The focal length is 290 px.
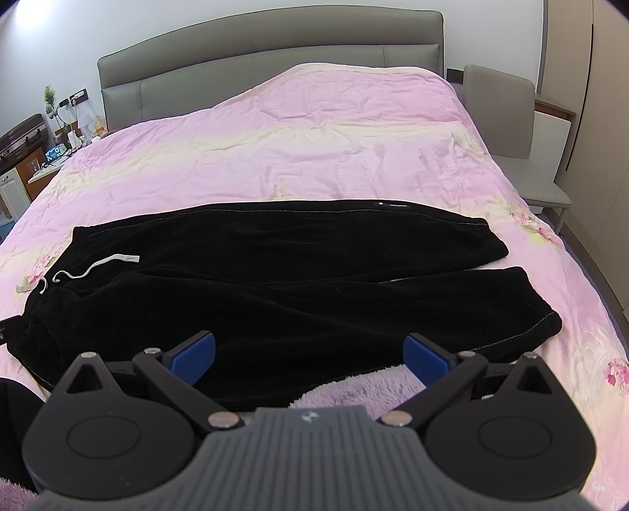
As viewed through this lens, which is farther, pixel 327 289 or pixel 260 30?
pixel 260 30

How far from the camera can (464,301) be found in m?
0.380

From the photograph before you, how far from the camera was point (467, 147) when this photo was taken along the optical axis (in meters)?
0.784

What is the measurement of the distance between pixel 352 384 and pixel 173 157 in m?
0.890

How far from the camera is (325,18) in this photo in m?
1.031

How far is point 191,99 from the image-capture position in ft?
4.039

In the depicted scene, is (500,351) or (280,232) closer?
(500,351)

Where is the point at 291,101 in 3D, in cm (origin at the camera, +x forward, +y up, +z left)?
(100.8, 62.9, 7.9)

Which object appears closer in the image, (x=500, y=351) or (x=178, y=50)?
(x=500, y=351)

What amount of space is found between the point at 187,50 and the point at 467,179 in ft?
4.723

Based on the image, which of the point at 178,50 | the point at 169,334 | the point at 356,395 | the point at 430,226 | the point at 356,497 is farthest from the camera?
the point at 178,50

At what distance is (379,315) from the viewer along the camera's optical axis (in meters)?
0.389

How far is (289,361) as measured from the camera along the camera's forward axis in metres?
0.340

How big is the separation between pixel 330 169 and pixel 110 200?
65.6 centimetres

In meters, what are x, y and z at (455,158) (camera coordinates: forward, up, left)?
(0.722, 0.301, -0.403)

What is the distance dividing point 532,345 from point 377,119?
85.8 centimetres

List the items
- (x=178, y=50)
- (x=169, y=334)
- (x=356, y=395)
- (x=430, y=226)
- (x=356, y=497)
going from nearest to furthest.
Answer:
(x=356, y=497), (x=356, y=395), (x=169, y=334), (x=430, y=226), (x=178, y=50)

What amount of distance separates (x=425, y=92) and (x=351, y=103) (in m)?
0.313

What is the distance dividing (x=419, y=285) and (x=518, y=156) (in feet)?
4.095

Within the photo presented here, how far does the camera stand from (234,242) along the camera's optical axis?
0.535 meters

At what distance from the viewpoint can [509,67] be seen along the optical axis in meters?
1.131

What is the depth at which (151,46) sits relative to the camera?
3.535 ft

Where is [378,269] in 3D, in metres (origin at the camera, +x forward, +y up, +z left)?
(0.450, -0.008, -0.103)
